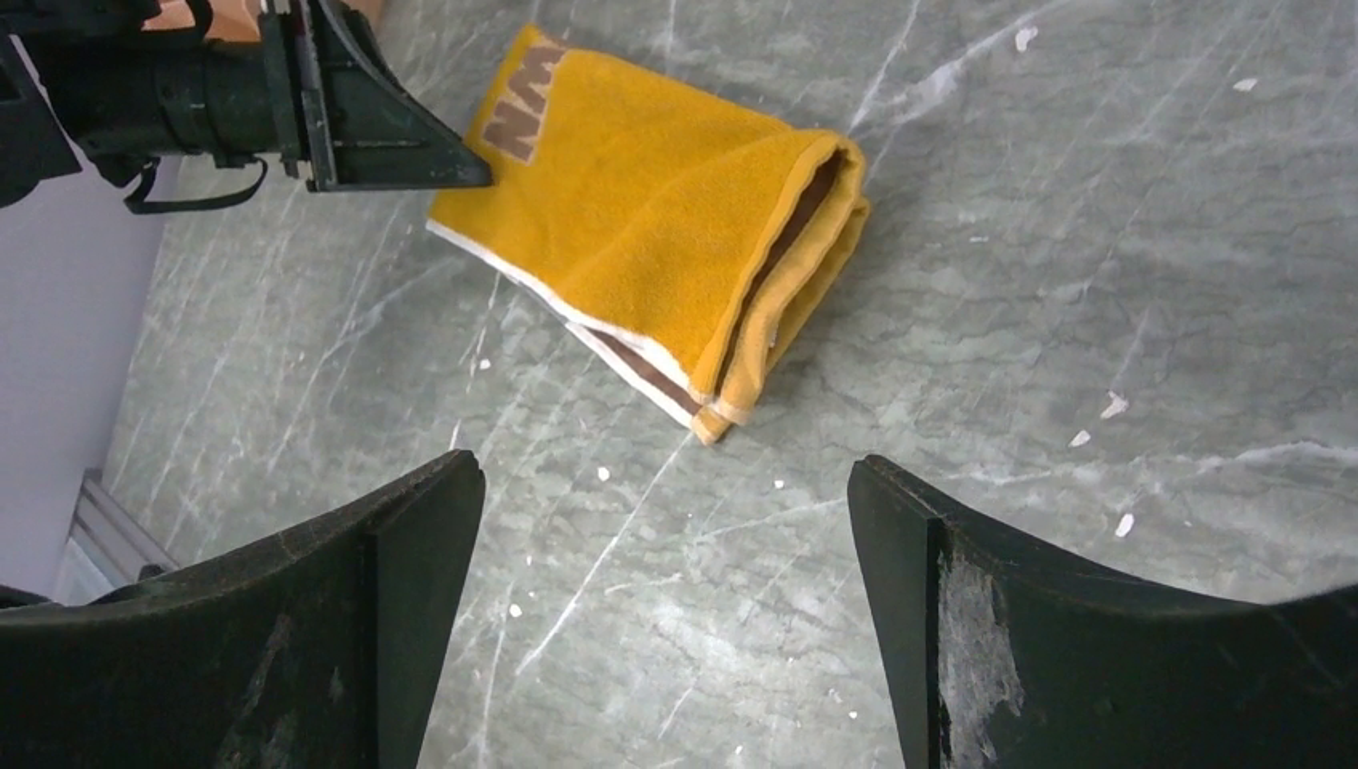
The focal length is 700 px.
In this image, the depth of the yellow towel is roughly 30.7 centimeters.
In reality, the yellow towel is 13.4 centimeters wide.
